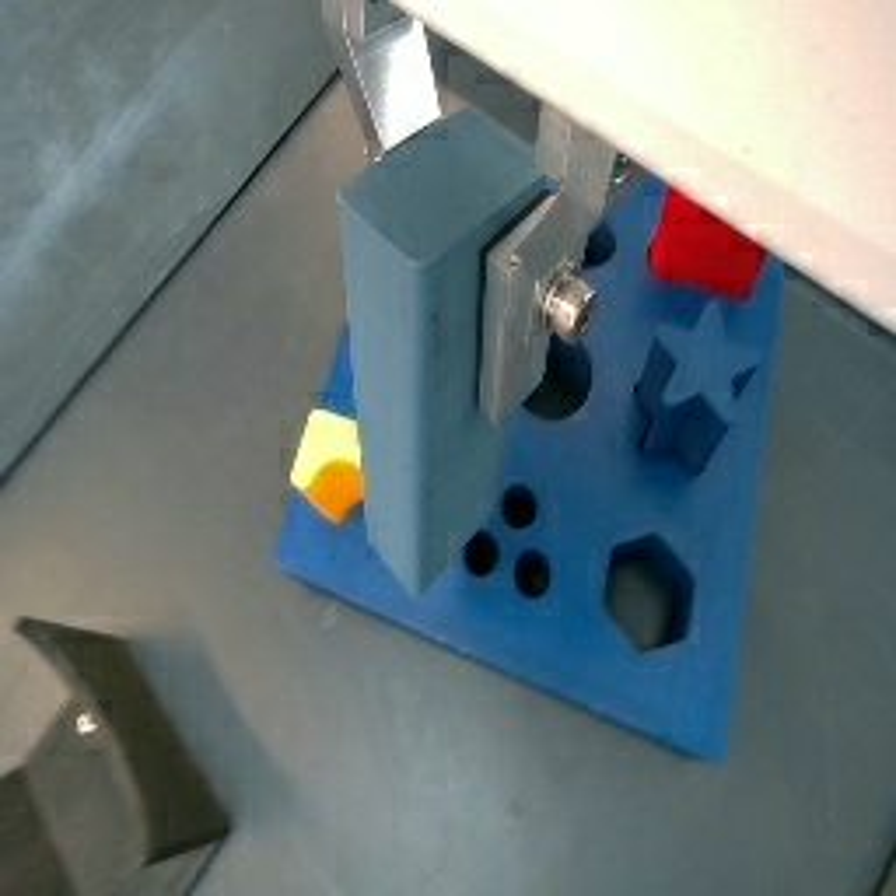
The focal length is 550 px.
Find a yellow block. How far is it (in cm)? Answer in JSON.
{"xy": [327, 474], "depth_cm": 25.5}
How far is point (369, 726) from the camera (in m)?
0.311
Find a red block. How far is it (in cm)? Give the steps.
Pixel: (691, 246)
Opposite edges: (659, 231), (762, 265)
Size in the image = sqrt((762 - 659)**2 + (265 - 231)**2) = 108 px
Actual size ~ 5.1 cm
Depth = focal length * actual size / size in the image = 550 * 5.1 / 108 = 26.0 cm
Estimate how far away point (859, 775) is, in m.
0.268
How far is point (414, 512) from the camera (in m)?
0.149
